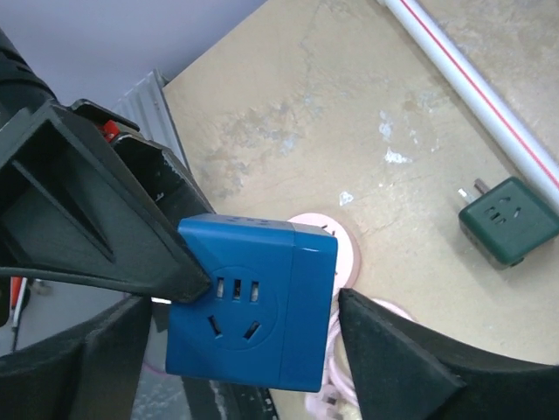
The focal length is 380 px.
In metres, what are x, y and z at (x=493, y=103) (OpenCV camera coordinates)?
(0.205, -0.102, 0.379)

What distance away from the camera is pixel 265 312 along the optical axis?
0.433 ft

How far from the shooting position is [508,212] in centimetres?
32.6

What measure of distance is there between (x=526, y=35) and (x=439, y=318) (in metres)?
0.300

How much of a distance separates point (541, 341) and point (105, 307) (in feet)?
1.803

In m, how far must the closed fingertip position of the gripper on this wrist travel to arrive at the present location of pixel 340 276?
0.272

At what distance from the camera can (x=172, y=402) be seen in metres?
0.480

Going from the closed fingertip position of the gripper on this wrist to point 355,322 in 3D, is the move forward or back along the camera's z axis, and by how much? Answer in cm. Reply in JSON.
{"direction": "back", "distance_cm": 4.5}

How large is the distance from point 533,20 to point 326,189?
26.9cm

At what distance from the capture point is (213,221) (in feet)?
0.453

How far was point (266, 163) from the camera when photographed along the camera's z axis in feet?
1.663

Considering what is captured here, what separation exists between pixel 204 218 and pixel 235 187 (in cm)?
38.0

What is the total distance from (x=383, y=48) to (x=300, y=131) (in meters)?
0.139

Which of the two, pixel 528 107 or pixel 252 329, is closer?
pixel 252 329

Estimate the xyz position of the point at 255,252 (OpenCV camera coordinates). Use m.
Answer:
(-0.009, 0.015, 0.133)

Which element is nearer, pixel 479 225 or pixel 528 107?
pixel 479 225

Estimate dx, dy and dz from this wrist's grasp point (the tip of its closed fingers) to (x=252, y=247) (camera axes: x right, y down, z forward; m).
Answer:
(0.004, -0.015, -0.015)

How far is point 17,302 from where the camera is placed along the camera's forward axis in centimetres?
64.8

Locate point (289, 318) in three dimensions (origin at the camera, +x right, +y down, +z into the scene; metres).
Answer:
(0.003, 0.037, 0.132)

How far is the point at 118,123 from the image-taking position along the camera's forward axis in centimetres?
17.6

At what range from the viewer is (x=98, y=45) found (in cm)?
55.6

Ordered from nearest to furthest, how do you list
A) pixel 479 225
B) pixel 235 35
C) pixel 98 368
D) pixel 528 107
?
pixel 98 368 < pixel 479 225 < pixel 528 107 < pixel 235 35

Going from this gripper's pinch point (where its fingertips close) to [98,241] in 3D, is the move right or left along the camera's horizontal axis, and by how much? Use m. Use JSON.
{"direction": "left", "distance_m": 0.052}

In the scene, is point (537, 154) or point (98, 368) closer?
point (98, 368)

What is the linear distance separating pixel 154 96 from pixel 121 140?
50.2 centimetres

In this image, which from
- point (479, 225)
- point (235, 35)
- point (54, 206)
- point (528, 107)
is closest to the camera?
point (54, 206)

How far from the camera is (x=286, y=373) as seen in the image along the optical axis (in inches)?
5.15
